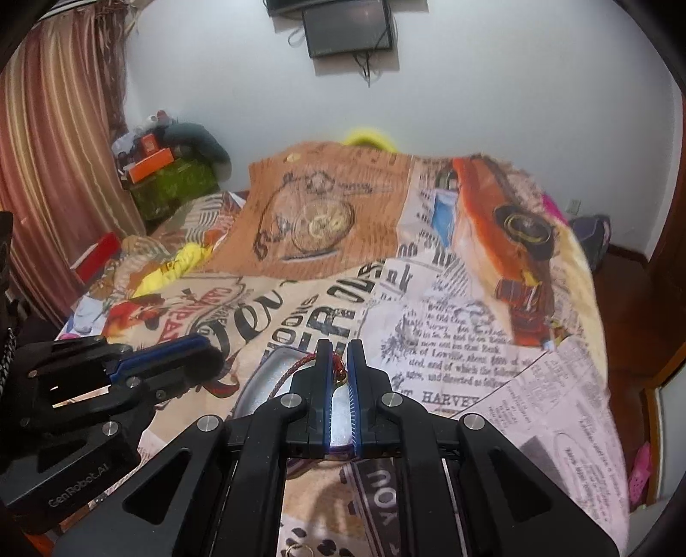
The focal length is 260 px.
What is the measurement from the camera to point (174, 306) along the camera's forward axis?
333 mm

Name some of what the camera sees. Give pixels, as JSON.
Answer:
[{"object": "small ring", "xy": [299, 550]}]

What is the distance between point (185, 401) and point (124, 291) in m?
0.67

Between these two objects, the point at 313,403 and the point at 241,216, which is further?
the point at 241,216

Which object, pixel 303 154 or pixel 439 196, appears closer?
pixel 439 196

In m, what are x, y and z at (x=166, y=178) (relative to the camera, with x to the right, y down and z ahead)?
(-0.950, -0.588, 1.191)

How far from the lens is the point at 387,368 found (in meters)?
0.21

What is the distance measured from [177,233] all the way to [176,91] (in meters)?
1.18

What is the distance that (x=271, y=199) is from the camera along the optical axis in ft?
1.78

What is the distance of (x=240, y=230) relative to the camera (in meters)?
0.57

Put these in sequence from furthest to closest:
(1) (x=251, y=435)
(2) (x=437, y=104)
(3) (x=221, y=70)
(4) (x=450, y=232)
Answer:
(3) (x=221, y=70) → (2) (x=437, y=104) → (4) (x=450, y=232) → (1) (x=251, y=435)

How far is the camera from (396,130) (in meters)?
1.12

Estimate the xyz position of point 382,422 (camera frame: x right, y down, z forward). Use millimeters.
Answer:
(15, 43, 74)

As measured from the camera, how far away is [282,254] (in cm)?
49.2

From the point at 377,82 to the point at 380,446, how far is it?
4.423 feet

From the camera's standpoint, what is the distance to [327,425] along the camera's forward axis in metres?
0.07

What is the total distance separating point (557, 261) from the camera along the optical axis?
0.38 m

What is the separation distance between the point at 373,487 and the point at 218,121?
70.12 inches
